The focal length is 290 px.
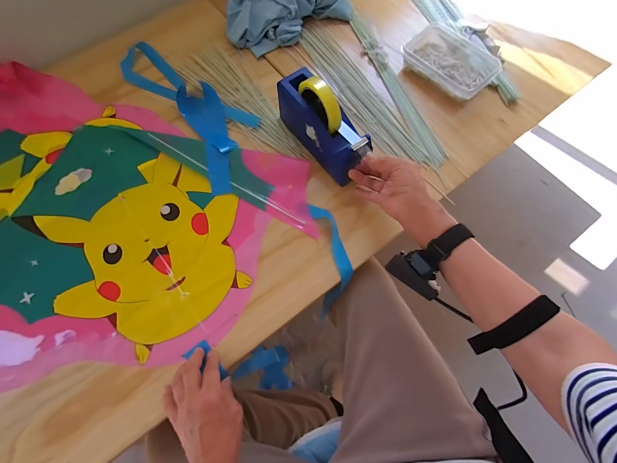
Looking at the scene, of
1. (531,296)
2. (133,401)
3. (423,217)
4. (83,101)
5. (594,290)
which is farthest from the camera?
(594,290)

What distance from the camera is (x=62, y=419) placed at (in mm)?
423

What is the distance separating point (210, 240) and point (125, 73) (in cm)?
44.4

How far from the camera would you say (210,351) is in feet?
1.487

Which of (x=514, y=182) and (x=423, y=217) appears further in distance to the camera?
(x=514, y=182)

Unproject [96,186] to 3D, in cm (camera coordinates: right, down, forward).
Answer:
(-40.0, -8.4, 54.9)

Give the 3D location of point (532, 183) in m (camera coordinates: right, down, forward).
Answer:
(0.837, -0.179, 1.087)

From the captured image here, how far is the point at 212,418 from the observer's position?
0.355 m

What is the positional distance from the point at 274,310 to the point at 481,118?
554mm

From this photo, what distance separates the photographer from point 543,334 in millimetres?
283

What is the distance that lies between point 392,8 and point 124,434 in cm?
98.6

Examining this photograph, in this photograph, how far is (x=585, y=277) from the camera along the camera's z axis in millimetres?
975

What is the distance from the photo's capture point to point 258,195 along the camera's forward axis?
0.540 metres

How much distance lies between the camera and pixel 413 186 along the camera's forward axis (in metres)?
0.393

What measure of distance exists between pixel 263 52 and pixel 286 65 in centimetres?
7.0

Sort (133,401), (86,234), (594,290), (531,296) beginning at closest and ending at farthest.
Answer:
1. (531,296)
2. (133,401)
3. (86,234)
4. (594,290)

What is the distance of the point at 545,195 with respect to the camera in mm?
1068

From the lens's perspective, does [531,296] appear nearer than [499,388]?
Yes

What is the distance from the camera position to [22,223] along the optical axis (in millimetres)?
532

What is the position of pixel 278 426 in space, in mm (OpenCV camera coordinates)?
(-63, 403, 600)

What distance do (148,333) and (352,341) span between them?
12.90 inches

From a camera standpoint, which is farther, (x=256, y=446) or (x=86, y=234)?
(x=86, y=234)

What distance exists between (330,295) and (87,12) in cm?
111.8
